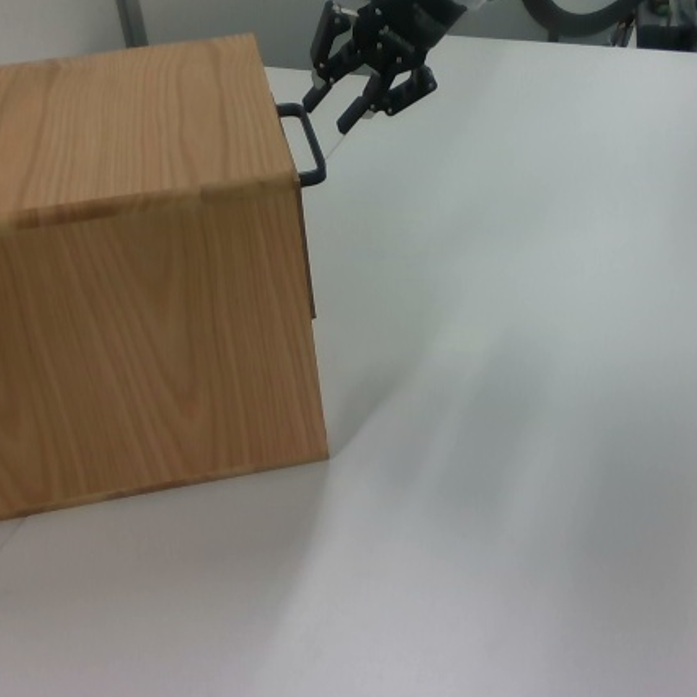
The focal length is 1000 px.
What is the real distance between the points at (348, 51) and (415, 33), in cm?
8.4
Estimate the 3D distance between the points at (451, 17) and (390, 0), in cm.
5.7
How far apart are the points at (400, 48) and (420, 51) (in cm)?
2.0
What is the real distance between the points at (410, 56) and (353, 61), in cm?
5.7
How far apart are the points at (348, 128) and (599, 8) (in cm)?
30.8
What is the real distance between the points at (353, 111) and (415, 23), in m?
0.127
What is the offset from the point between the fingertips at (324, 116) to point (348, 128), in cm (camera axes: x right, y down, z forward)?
2.5, 1.1, 0.1
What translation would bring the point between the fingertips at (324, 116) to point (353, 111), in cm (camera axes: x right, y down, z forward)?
3.0, -0.4, -0.3
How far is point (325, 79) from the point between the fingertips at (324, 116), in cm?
5.3
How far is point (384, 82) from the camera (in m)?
0.971
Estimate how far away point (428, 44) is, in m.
0.931
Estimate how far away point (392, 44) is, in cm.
95.0
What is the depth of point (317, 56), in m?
0.945
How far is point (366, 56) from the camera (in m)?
0.948
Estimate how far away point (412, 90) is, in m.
0.988
